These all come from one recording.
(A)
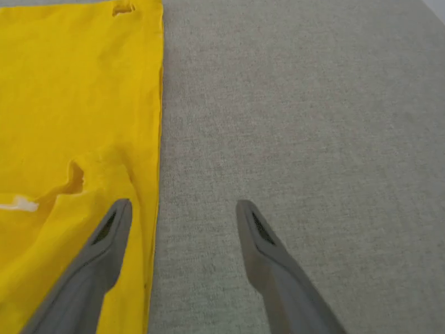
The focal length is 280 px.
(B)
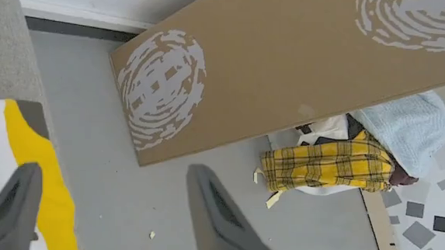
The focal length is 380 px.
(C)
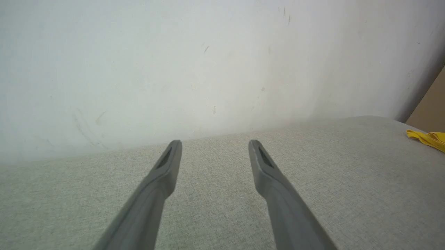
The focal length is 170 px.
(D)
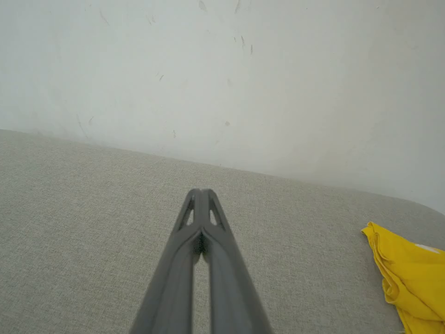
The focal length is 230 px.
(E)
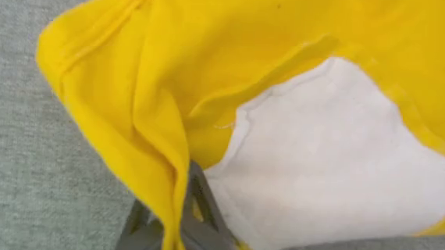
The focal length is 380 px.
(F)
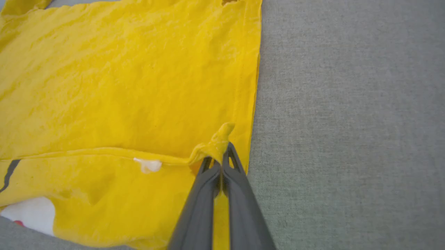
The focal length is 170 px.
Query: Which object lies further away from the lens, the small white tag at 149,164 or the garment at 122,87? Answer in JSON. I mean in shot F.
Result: {"result": "garment"}
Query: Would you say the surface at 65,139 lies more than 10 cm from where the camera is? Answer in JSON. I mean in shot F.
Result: {"result": true}
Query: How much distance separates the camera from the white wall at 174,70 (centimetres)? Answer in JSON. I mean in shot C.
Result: {"result_cm": 32.2}
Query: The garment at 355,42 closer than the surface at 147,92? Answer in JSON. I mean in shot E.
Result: {"result": false}
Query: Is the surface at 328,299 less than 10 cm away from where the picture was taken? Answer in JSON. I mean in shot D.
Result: {"result": false}
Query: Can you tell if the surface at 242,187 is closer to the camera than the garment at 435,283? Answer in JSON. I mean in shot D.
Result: {"result": false}
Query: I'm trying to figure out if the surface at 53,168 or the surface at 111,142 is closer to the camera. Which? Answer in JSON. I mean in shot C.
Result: {"result": "surface at 53,168"}
